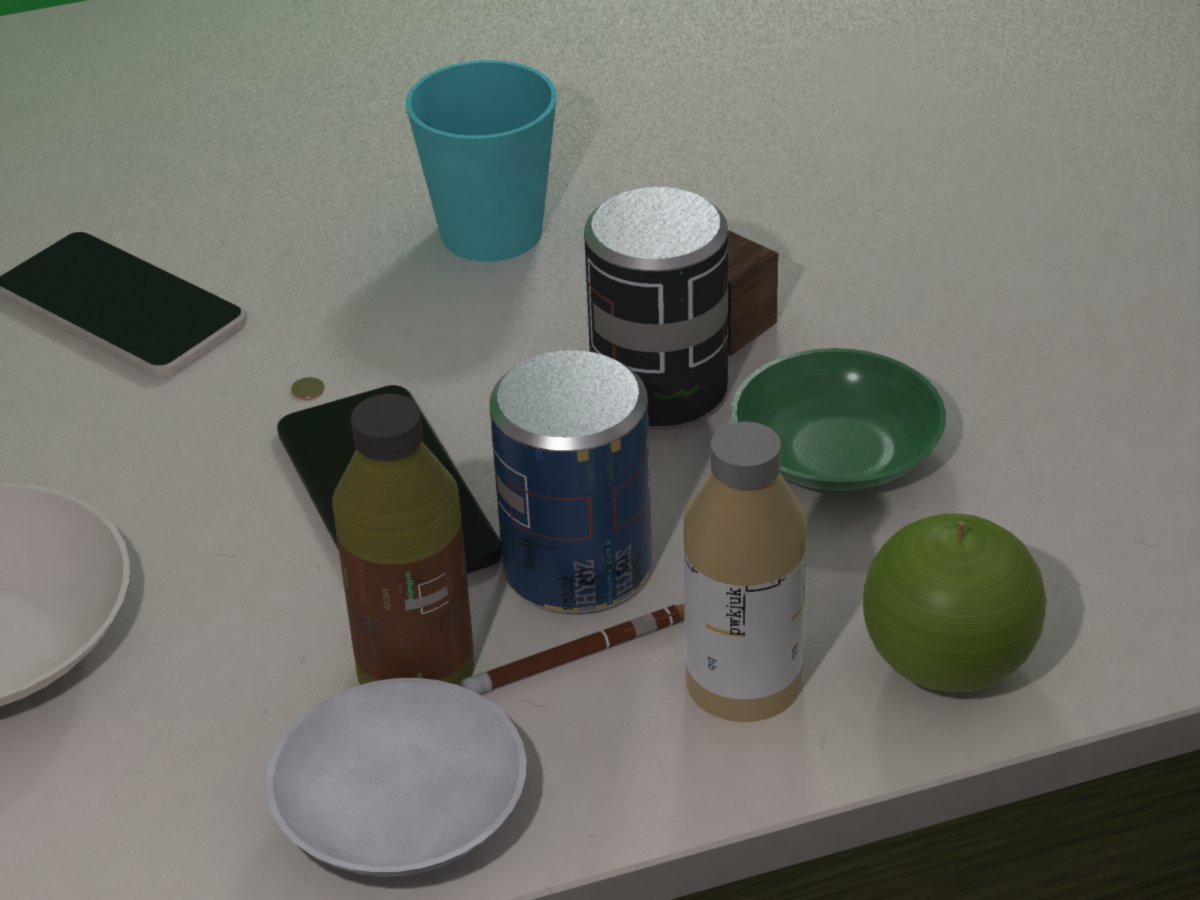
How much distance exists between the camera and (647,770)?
3.372 ft

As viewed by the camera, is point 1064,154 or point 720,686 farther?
point 1064,154

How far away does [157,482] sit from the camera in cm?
119.6

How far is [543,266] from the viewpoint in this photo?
1.336 meters

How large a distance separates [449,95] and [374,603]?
0.423 meters

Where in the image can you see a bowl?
(396, 776)

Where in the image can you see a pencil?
(574, 650)

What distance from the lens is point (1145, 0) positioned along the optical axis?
1555 mm

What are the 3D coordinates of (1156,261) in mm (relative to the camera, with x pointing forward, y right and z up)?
(1319, 322, 109)

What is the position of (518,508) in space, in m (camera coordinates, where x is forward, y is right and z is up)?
(1.073, -0.038, -0.027)

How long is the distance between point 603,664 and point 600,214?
0.244 m

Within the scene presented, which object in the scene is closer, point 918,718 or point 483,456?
point 918,718

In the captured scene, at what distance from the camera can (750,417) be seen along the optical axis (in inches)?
47.05

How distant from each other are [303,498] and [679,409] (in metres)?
0.202

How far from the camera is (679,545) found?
1144mm

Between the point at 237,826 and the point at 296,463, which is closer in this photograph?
the point at 237,826

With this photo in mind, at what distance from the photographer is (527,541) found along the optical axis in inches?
42.62

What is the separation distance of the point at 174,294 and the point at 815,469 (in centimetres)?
39.3

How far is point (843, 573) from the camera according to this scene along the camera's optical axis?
44.24 inches
